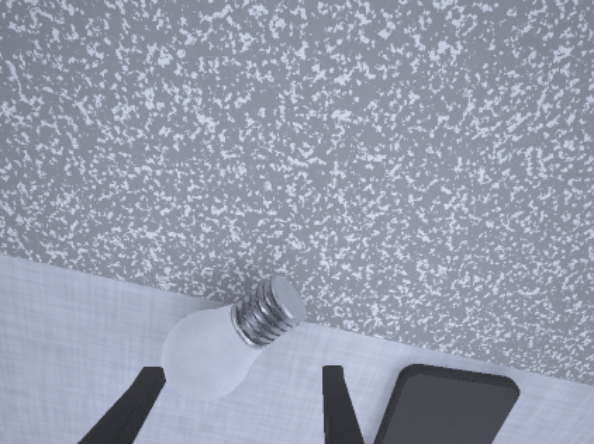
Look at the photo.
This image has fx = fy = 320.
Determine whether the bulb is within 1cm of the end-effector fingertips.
no
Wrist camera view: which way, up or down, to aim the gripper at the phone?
down
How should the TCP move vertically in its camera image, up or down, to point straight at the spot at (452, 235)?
up
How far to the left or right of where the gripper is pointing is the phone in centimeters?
right 10.8cm
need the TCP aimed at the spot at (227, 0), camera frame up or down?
up
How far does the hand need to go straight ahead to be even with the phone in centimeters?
4.5cm
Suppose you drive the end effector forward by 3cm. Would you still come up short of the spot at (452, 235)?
yes
